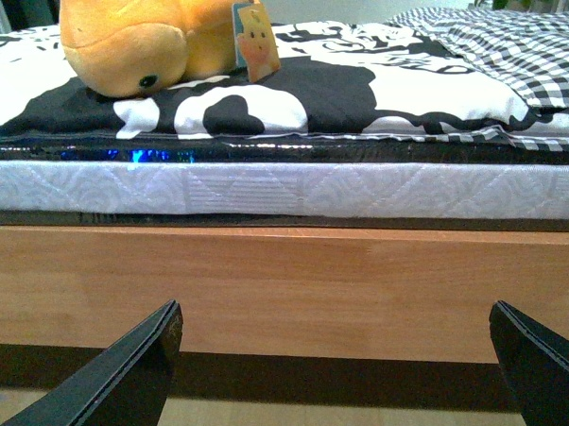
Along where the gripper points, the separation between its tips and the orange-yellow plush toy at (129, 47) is 28.9 centimeters.
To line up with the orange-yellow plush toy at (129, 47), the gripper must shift left.
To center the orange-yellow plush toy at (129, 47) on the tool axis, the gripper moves 16.2 centimeters left and 4.5 centimeters up.
